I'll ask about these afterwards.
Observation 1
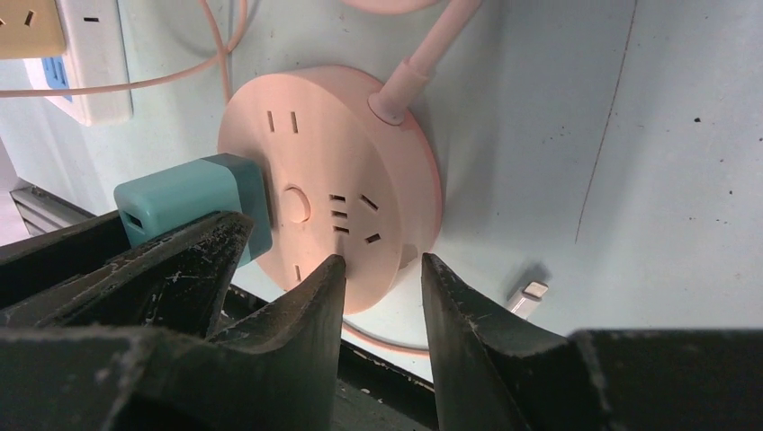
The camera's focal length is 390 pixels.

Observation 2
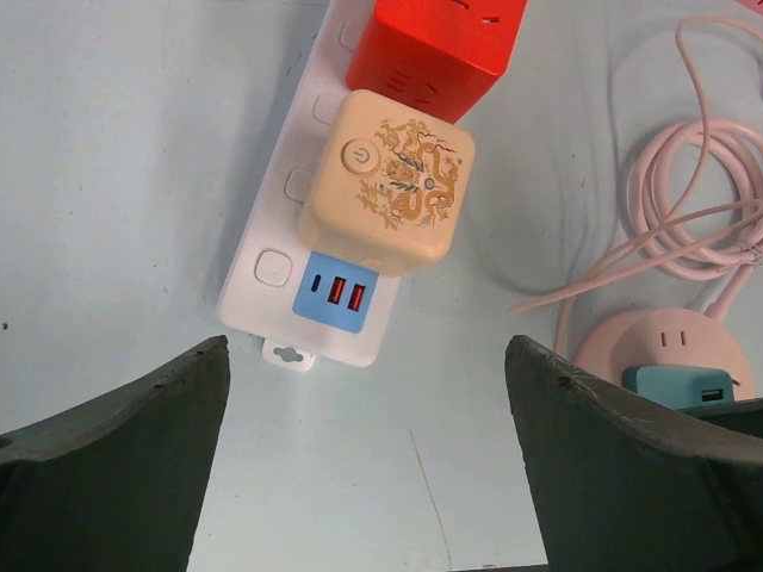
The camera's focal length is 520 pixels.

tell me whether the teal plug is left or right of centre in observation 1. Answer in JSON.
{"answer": "left"}

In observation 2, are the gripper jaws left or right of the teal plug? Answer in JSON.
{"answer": "left"}

